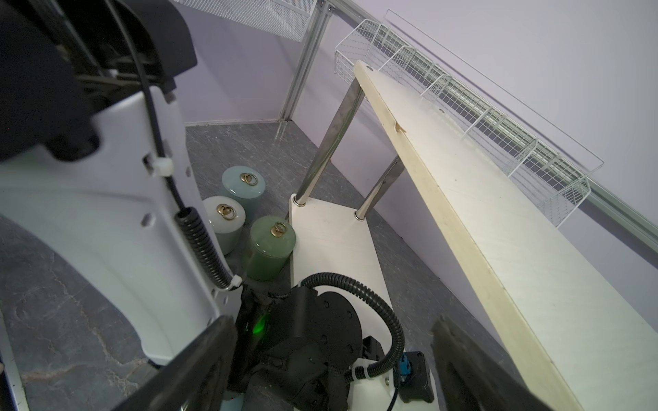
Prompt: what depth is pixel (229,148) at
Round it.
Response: ~61 cm

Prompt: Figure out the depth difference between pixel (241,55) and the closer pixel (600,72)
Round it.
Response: ~20 cm

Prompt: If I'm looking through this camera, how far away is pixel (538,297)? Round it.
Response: ~13 cm

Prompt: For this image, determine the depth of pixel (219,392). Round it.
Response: ~8 cm

